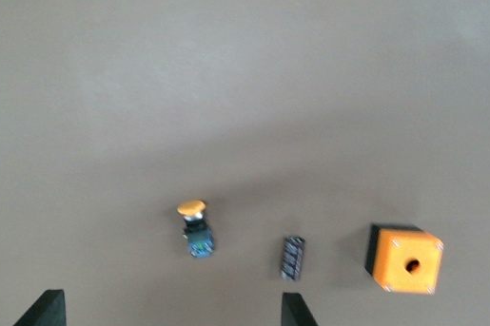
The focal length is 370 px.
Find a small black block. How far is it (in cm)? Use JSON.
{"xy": [294, 258], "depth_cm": 54.1}
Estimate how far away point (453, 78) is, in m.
0.517
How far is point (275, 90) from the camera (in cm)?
52.3
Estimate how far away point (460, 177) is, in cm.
54.2
